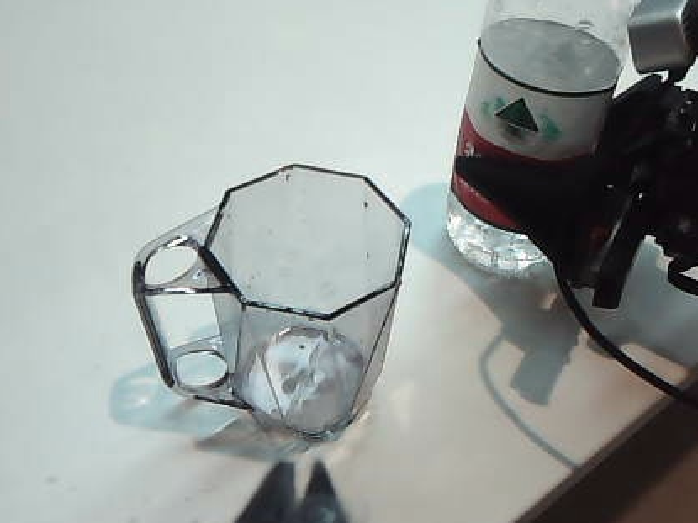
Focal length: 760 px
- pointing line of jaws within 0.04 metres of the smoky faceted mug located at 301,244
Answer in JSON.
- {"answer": false}
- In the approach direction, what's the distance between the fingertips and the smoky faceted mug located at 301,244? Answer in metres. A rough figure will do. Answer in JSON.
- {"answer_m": 0.21}
